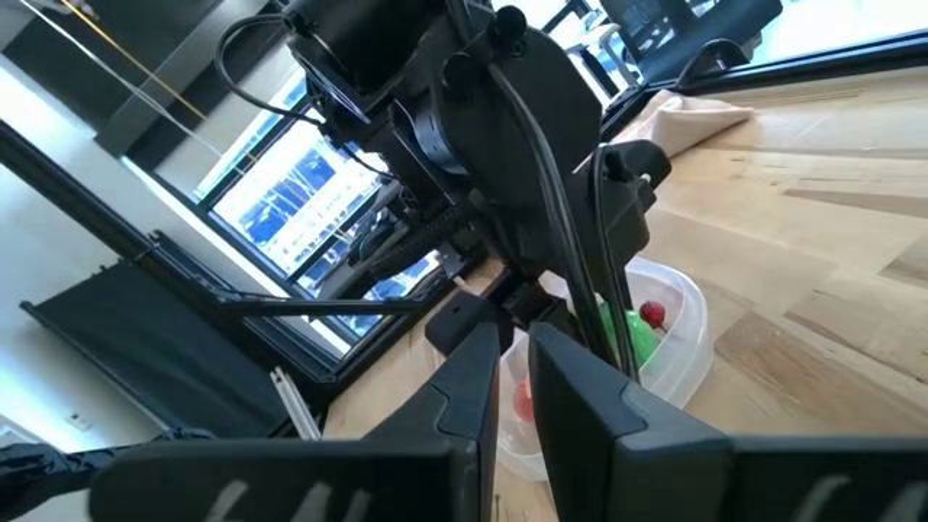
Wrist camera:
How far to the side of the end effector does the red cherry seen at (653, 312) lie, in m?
right 0.128 meters
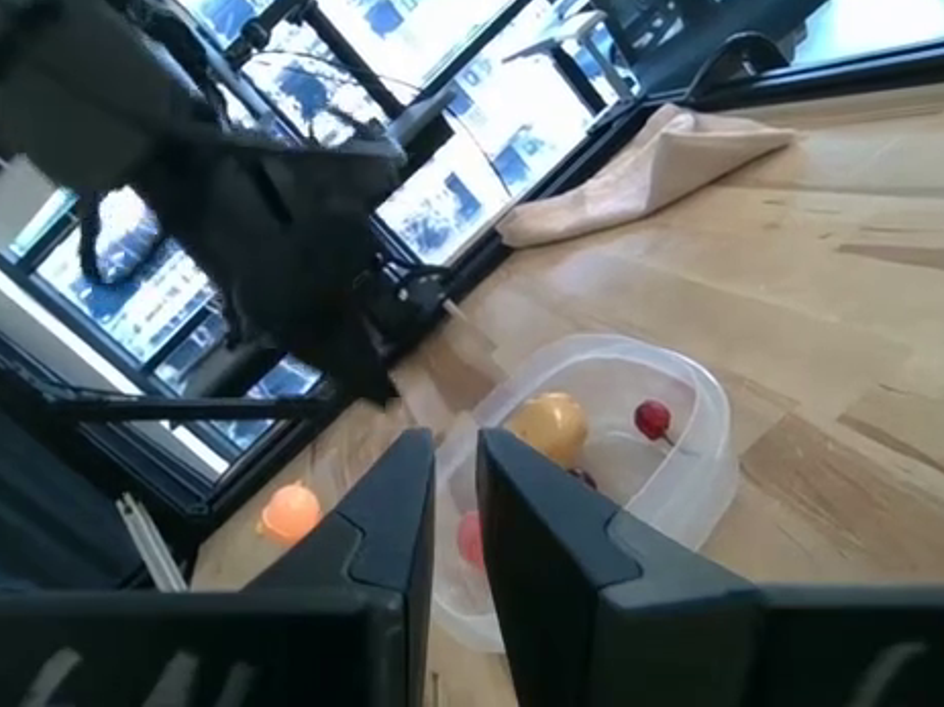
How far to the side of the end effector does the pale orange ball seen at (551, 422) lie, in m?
right 0.077 meters
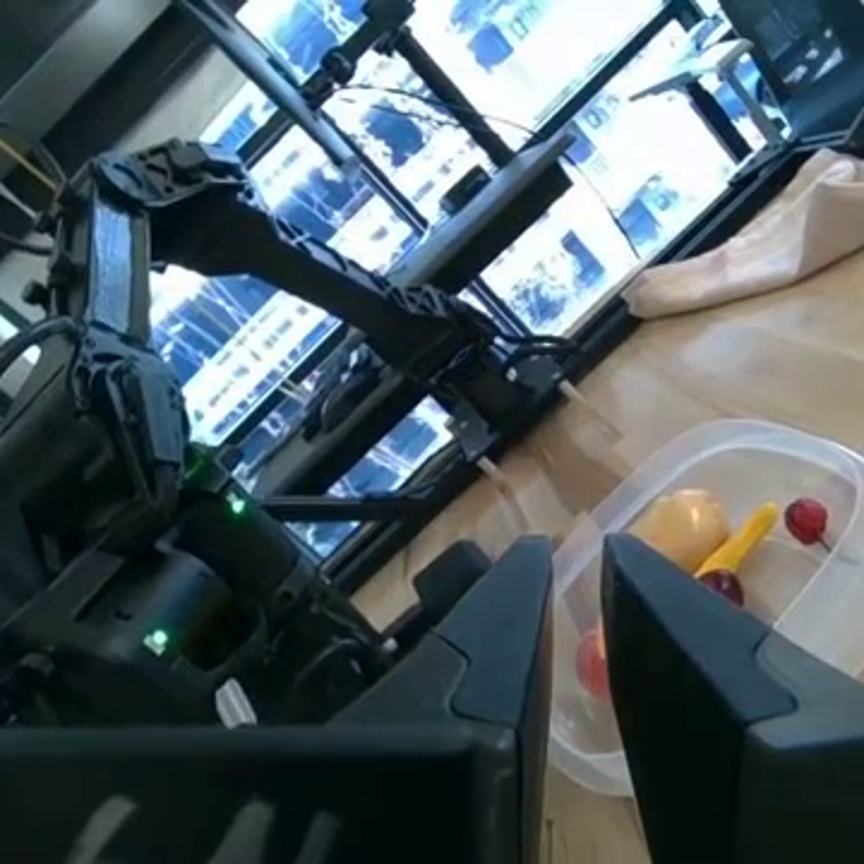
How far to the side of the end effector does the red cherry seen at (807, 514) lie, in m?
right 0.128 meters
